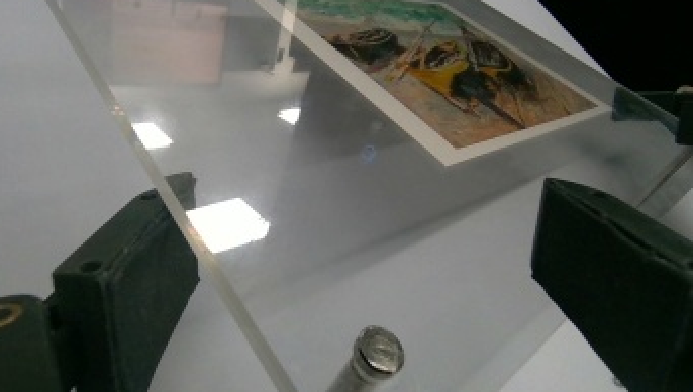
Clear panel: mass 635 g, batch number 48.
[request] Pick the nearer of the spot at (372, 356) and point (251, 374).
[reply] the spot at (372, 356)
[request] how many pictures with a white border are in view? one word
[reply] One
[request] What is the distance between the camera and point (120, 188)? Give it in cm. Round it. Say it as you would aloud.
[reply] fourteen centimetres
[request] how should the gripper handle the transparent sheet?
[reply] Grip gently by the edges, avoid scratching it.
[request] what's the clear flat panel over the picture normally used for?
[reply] It's normally used to protect or display a picture while keeping it visible.
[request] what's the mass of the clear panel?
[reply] The clear panel has a mass of 635 g.
